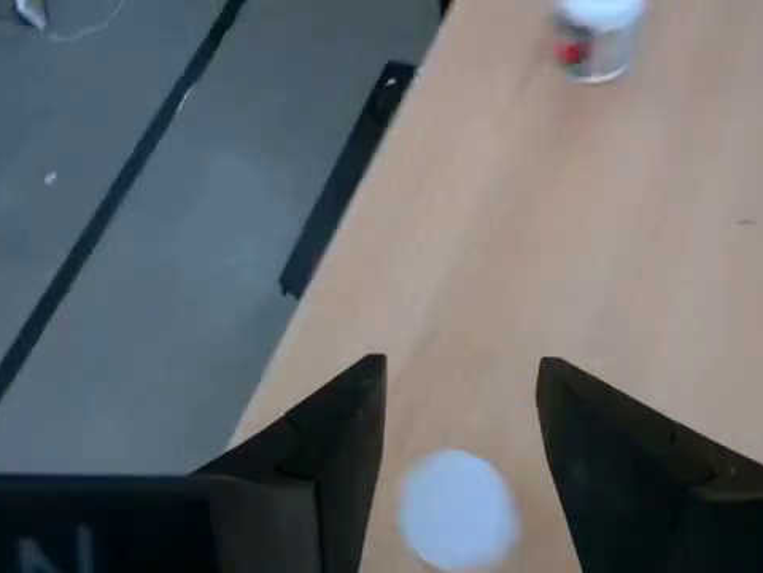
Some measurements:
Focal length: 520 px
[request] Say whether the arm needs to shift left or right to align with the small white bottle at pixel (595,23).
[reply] right
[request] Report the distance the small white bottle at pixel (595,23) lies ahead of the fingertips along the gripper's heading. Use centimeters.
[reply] around 13.3 centimetres
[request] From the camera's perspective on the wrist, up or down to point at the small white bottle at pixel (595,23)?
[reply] up
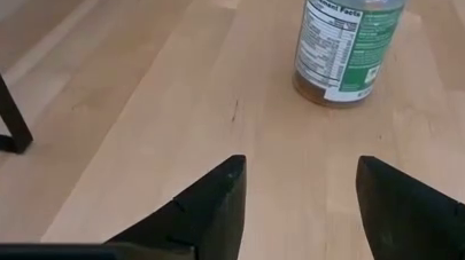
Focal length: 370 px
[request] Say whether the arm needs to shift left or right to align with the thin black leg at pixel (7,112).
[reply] left
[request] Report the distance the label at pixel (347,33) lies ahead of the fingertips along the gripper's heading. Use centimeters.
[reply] around 13.5 centimetres
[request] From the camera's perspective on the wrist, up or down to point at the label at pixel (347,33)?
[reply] up
